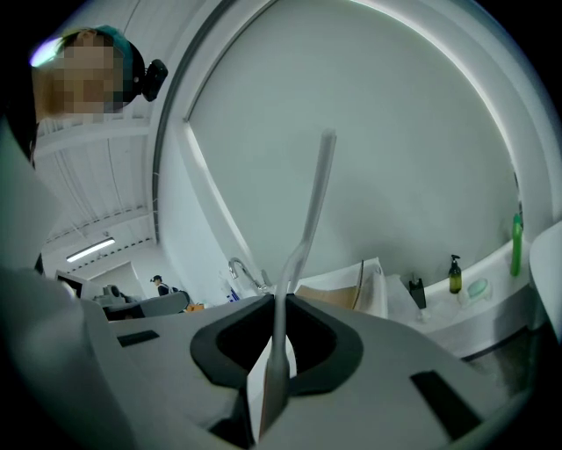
[request] Camera distance of the grey wall panel seen at (395, 158)? Answer in a sentence.
[reply] Its depth is about 0.357 meters.
[request] Find the distance between pixel (263, 127) and the camera. Tell me briefly.
[reply] Roughly 0.606 meters from the viewpoint.
[request] Which one is less deep in the scene, pixel (221, 227) or pixel (305, 203)? Answer in a sentence.
[reply] That would be pixel (305, 203).
[request] What margin of depth does pixel (221, 134) have over pixel (284, 195)? Answer in a sentence.
[reply] My estimate is 0.134 meters.
[request] So is pixel (299, 152) further from the camera than 0.2 meters, would you say?
[reply] yes
[request] Distance of pixel (300, 208) from camera < 2 meters?
[reply] yes
